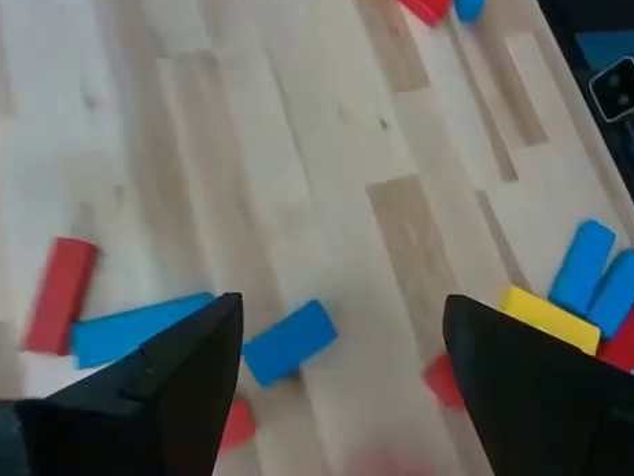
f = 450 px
Looking at the gripper camera image, is the blue block @ (288, 342) narrower than 43 millimeters? Answer: yes
If the robot picked up the blue block @ (288, 342), which horizontal direction would it need to carry it to reach the red block @ (62, 294)? Answer: left
